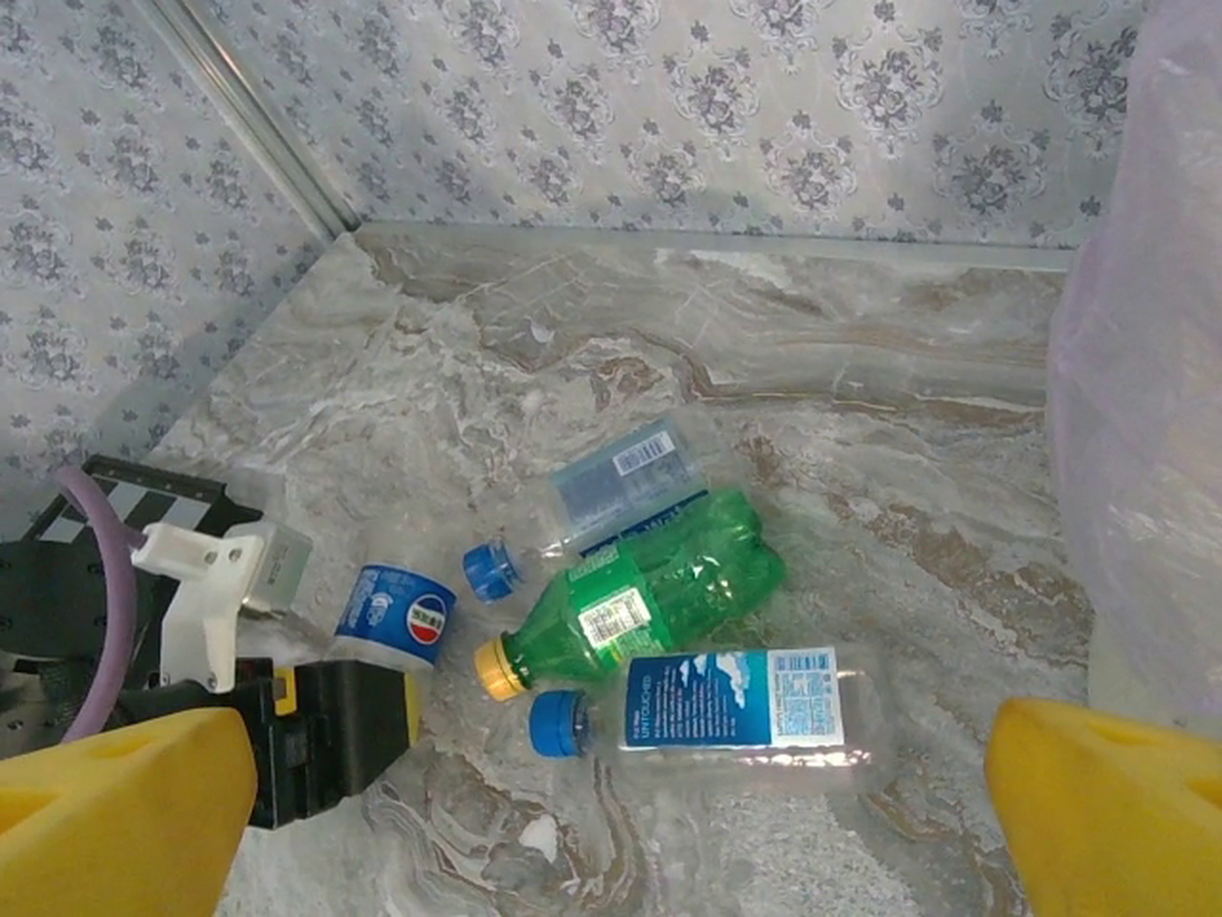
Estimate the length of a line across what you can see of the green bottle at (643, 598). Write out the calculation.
Physical size: about 14.4 cm
Endpoints: (501, 675), (760, 535)
Size in the image = sqrt((760 - 501)^2 + (675 - 535)^2) = 294 px
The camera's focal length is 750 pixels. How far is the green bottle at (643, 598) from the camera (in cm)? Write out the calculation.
Distance from the camera = focal length * physical size / size in the image = 750 * 14.4 / 294 = 36.7 cm
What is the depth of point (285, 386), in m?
0.658
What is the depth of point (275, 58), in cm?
67.5
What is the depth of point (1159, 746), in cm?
7.6
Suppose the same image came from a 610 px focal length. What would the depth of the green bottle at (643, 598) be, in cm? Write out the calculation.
Distance from the camera = focal length * physical size / size in the image = 610 * 14.4 / 294 = 29.9 cm
